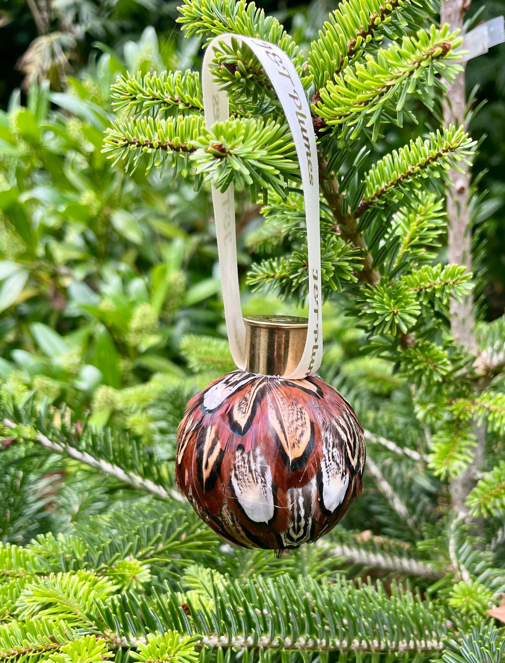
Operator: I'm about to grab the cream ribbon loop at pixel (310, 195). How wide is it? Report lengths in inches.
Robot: 1.3 inches
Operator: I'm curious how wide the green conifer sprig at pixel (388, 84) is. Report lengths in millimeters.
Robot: 25 millimeters
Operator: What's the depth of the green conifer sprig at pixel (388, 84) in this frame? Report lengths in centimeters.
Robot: 22.6 centimeters
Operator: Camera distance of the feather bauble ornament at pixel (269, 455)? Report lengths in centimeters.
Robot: 24.0 centimeters
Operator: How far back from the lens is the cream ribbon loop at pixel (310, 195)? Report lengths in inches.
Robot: 9.1 inches
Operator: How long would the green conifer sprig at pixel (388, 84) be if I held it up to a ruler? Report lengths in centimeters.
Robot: 4.8 centimeters
